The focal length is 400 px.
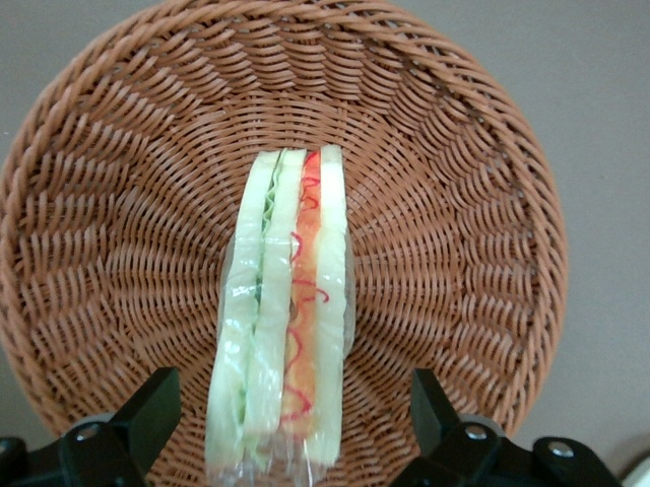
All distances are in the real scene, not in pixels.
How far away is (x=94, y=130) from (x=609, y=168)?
0.984 feet

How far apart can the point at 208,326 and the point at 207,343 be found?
0.038ft

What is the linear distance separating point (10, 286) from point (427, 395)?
0.21 metres

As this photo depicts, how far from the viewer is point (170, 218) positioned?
23.5 cm

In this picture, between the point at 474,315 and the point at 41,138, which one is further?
the point at 474,315

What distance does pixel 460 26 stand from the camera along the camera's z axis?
23.2 centimetres

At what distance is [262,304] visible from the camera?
0.495 ft

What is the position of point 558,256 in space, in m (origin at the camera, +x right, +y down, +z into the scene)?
(0.114, 0.004, 0.193)

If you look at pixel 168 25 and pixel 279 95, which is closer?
pixel 168 25

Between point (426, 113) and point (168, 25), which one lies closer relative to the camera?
point (168, 25)

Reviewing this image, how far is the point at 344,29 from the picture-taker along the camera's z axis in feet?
0.60

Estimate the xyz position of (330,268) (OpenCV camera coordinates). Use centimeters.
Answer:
(0.1, 0.8, 15.9)

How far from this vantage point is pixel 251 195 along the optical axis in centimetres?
17.9

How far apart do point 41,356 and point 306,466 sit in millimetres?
166

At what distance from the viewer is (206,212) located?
0.769 feet

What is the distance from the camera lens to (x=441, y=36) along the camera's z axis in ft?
0.58

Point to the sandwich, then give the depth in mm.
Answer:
(285, 315), 149 mm

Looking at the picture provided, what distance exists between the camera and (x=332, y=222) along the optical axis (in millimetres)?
169
